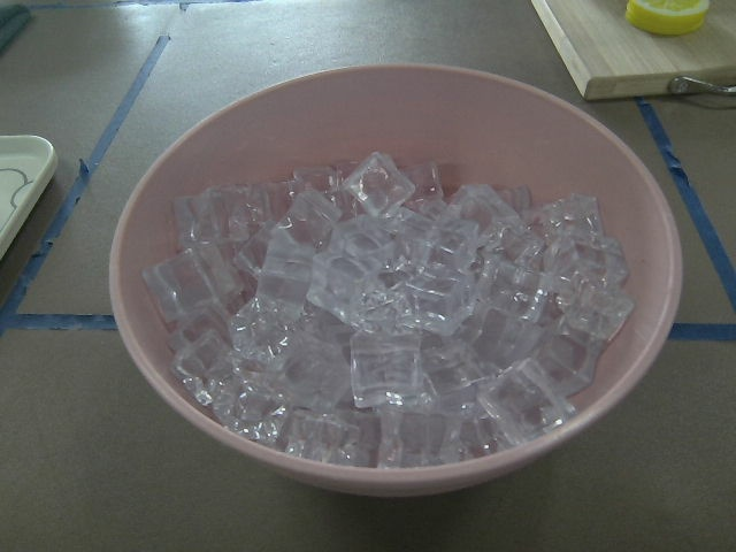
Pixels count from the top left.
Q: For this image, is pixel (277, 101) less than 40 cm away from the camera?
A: Yep
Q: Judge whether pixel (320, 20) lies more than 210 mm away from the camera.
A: Yep
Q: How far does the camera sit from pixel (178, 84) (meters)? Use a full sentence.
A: The z-distance from the camera to pixel (178, 84) is 0.444 m.
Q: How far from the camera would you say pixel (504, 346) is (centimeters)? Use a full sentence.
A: Pixel (504, 346) appears at a camera distance of 21.0 cm.
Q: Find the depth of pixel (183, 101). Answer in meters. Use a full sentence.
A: The distance from the camera to pixel (183, 101) is 0.427 m.
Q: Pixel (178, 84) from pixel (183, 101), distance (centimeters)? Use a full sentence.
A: Going straight from pixel (178, 84) to pixel (183, 101) covers 2.8 cm.
